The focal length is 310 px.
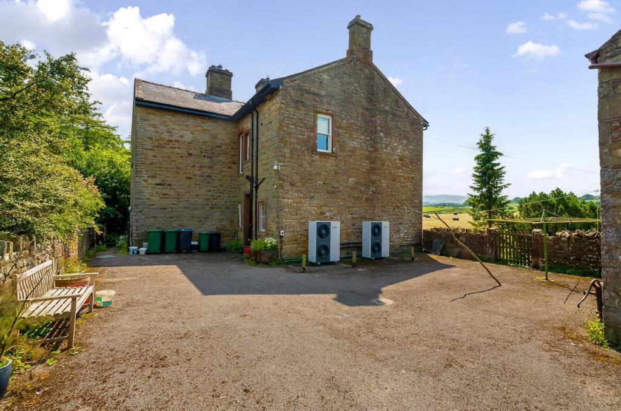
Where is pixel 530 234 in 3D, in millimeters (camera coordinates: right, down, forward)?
(8221, 1086, 11391)

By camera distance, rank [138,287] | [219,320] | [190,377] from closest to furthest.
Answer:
[190,377] < [219,320] < [138,287]

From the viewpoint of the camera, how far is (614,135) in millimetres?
4535

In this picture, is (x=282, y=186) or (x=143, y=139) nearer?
(x=282, y=186)

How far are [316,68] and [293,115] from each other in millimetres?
2341

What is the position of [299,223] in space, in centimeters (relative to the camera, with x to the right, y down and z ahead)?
(-41, 68, 1182)

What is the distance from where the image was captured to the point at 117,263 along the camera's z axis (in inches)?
434

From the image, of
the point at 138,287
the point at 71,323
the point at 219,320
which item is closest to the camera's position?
the point at 71,323

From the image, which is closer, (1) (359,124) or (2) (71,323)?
(2) (71,323)

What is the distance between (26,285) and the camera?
15.5 feet

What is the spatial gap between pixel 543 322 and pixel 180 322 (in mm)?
6444

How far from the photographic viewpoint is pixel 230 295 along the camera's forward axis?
6.95 metres

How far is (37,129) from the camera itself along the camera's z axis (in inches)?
280

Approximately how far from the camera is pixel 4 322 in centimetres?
349

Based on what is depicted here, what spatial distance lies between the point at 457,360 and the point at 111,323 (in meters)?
5.44

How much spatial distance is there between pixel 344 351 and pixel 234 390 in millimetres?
1592

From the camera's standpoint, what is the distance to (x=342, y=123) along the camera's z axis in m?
13.0

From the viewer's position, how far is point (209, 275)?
30.1ft

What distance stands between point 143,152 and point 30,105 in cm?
751

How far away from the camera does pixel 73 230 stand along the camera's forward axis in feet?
25.0

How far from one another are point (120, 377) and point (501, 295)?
305 inches

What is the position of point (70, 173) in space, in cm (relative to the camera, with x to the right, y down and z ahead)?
(-680, -89, 866)
